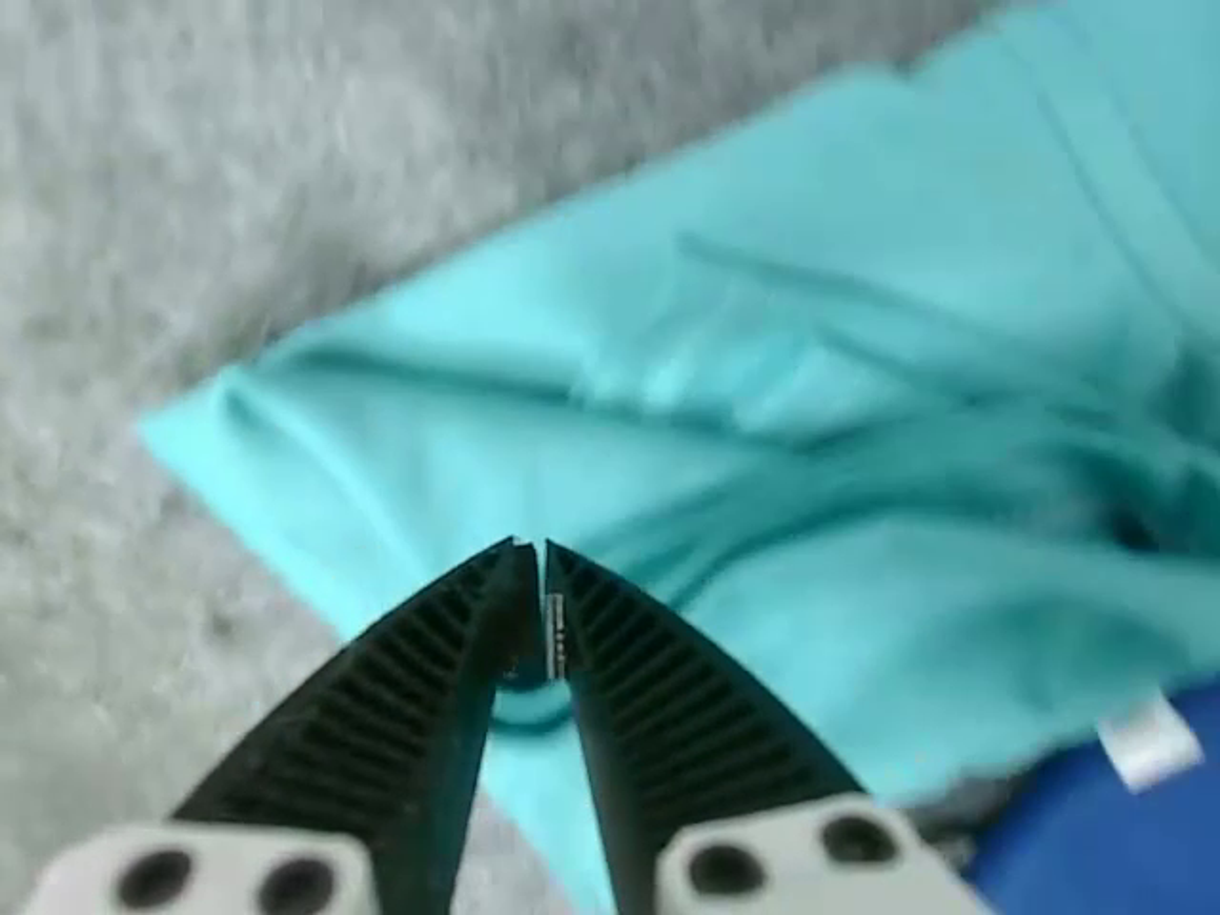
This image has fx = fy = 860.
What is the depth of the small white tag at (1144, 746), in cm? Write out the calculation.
Physical size: about 1.6 cm
Edge pixels: (1114, 762), (1186, 725)
Size in the image = sqrt((1186 - 1114)^2 + (762 - 725)^2) = 81 px
Distance from the camera = focal length * physical size / size in the image = 860 * 1.6 / 81 = 17.0 cm
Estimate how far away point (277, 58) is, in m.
0.131
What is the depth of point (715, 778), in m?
0.088
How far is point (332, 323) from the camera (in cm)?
15.2
